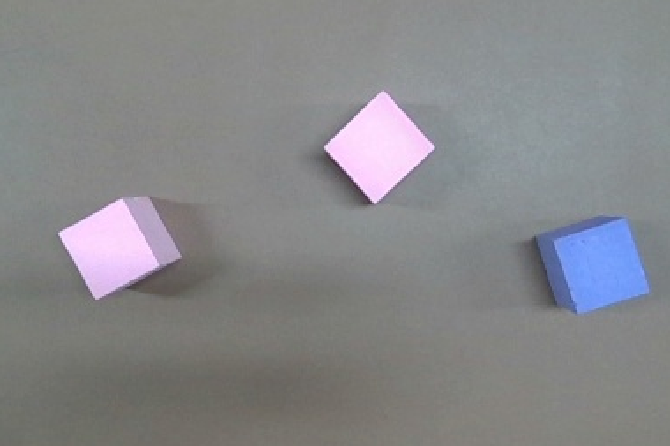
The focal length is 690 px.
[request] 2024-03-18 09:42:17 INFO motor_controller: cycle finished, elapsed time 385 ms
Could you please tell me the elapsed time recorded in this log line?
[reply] The elapsed time recorded is 385 ms.
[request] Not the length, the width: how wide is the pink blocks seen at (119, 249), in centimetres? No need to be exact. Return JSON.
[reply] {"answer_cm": 8}
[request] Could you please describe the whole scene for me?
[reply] Three small blocks are spread out on a plain grey-brown surface, seen from above. Two of them are pink and one is blue. Soft shadows fall on the surface around them.
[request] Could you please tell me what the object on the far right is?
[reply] It is a blue block.
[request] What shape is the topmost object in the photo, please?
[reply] It is a cube, with a square face visible from above.
